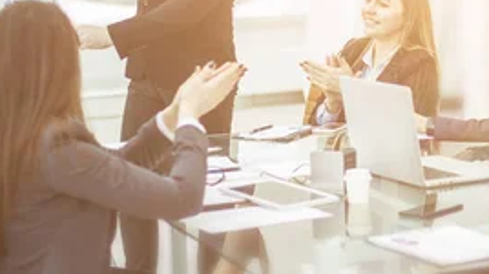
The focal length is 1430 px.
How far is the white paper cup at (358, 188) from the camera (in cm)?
335.5
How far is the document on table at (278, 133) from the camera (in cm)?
459.8
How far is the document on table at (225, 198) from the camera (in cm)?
341.0
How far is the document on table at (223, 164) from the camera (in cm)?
399.8
